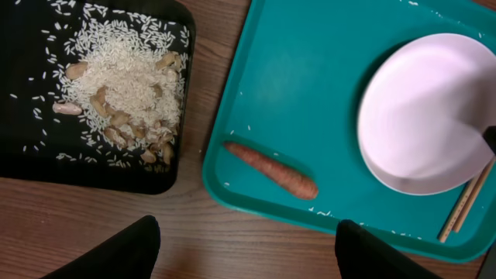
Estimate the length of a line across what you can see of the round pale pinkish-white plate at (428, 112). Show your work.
True size: about 19.7 cm
Opposite edges: (427, 36), (427, 194)
Apparent size = 194 - 36 = 158 px
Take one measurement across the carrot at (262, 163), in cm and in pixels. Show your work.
True size: about 12.3 cm
Opposite edges: (225, 142), (316, 195)
Apparent size = sqrt((316 - 225)^2 + (195 - 142)^2) = 105 px
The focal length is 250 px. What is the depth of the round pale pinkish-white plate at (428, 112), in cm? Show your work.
Distance from the camera = focal length * true size / apparent size = 250 * 19.7 / 158 = 31.2 cm
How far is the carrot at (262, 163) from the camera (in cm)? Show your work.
Distance from the camera = focal length * true size / apparent size = 250 * 12.3 / 105 = 29.3 cm
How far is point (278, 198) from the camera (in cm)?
31.3
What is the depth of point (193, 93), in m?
0.279
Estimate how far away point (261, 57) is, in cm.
27.5
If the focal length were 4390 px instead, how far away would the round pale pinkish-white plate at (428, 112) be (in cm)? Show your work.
Distance from the camera = focal length * true size / apparent size = 4390 * 19.7 / 158 = 547.4 cm
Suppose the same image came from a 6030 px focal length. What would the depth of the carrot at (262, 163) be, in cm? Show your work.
Distance from the camera = focal length * true size / apparent size = 6030 * 12.3 / 105 = 706.4 cm
